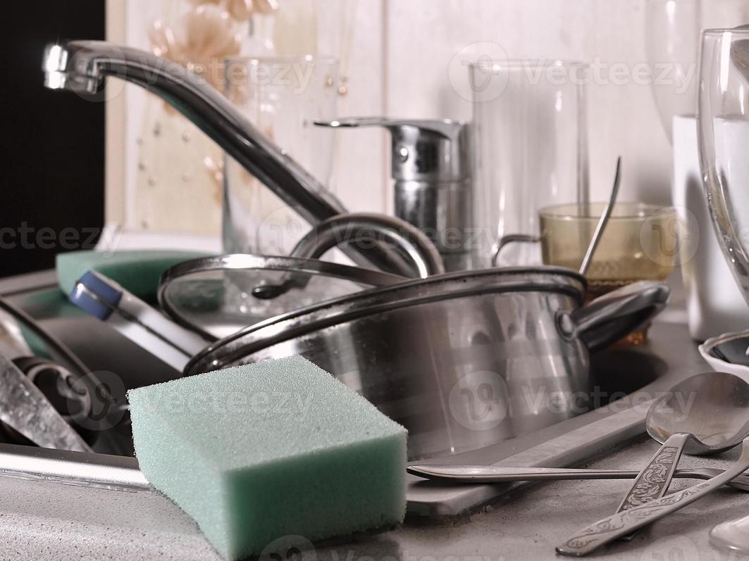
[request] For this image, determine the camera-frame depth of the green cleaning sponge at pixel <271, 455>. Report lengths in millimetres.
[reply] Close to 547 millimetres.
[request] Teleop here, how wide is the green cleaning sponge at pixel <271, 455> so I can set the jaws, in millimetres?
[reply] Roughly 69 millimetres.
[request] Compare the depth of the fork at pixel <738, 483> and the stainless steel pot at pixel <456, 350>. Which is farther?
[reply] That would be the stainless steel pot.
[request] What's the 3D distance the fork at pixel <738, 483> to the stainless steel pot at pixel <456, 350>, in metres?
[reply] Looks like 0.173 metres.
